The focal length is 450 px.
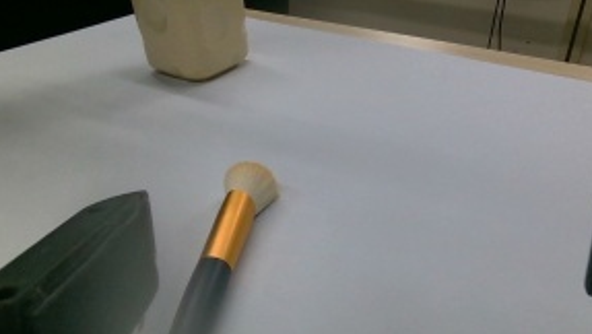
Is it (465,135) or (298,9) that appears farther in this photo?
(298,9)

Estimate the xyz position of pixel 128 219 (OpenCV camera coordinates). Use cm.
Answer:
(-2.8, 0.9, 7.8)

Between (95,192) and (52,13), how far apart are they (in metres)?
0.755

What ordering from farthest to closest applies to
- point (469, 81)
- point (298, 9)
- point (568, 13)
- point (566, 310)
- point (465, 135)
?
point (298, 9) → point (568, 13) → point (469, 81) → point (465, 135) → point (566, 310)

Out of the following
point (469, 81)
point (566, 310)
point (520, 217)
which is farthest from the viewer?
point (469, 81)

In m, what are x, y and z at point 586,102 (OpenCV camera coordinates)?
(0.239, -0.054, 0.351)

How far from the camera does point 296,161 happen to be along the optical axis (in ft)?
1.002

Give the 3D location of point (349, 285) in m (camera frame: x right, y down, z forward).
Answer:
(0.026, 0.057, 0.211)

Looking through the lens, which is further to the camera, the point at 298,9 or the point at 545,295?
the point at 298,9

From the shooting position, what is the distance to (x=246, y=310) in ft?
0.670

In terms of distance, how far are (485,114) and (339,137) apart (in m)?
0.120

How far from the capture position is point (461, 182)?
0.273m

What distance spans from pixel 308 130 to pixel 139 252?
0.266 metres

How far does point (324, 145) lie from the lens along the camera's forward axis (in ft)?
1.051

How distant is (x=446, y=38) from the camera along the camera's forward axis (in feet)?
4.998

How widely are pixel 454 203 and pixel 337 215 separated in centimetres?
7.0

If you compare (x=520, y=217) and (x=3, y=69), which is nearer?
(x=520, y=217)

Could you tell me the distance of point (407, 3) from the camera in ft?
5.070

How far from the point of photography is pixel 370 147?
31.4cm

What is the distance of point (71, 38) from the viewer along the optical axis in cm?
57.6

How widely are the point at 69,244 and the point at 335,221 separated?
192 mm

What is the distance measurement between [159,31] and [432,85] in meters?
0.249

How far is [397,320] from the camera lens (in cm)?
19.2
